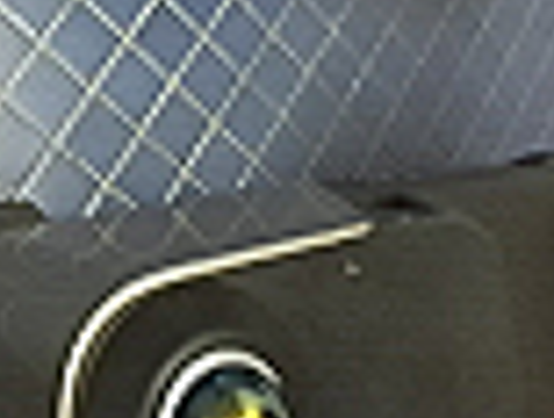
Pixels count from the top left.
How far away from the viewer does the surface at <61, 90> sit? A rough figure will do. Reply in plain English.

I'd estimate 0.50 metres.

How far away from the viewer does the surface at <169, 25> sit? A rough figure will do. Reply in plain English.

I'd estimate 0.56 metres.

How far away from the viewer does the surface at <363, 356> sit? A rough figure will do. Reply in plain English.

I'd estimate 0.28 metres.

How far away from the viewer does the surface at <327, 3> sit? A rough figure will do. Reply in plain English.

I'd estimate 0.67 metres.

